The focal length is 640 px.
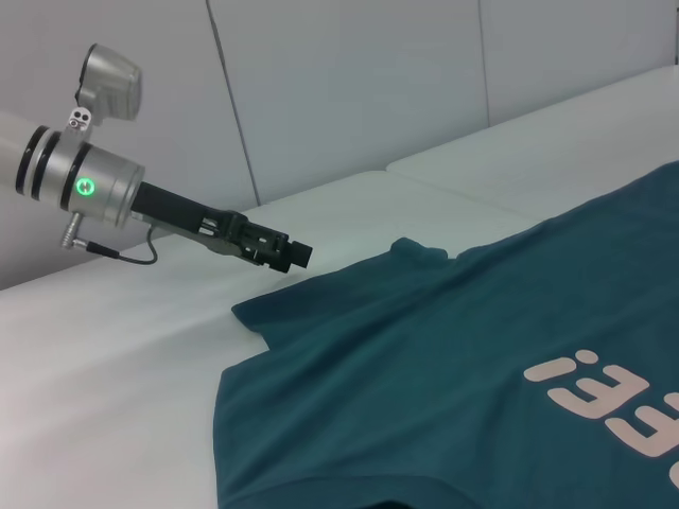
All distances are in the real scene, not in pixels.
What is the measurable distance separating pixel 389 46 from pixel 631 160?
1.203 feet

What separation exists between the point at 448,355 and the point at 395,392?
0.051m

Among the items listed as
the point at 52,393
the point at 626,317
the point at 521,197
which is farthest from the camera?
the point at 521,197

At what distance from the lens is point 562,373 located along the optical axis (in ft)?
1.330

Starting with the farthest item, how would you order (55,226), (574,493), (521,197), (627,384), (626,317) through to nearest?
1. (55,226)
2. (521,197)
3. (626,317)
4. (627,384)
5. (574,493)

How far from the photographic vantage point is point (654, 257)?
0.522 m

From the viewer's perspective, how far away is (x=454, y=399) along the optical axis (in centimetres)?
40.2

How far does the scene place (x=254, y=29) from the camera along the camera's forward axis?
827 millimetres

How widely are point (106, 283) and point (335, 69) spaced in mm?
420

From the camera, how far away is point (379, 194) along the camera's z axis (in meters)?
0.808

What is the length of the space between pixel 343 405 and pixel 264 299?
196 millimetres

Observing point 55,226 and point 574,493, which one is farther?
point 55,226

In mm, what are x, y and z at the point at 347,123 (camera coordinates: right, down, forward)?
(2, -190, 921)

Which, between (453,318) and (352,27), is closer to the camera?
(453,318)

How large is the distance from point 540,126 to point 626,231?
41.4cm

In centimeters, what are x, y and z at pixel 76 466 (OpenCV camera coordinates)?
(-17.6, 13.7, 42.4)

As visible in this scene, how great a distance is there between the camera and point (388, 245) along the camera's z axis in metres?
0.651

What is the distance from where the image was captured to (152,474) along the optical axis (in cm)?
40.2

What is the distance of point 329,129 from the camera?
2.994 ft

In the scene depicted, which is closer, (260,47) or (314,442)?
(314,442)

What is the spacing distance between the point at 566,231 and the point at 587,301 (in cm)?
13.0

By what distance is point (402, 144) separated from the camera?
0.968 metres

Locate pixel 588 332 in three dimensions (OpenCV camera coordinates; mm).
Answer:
(166, 52, 442)
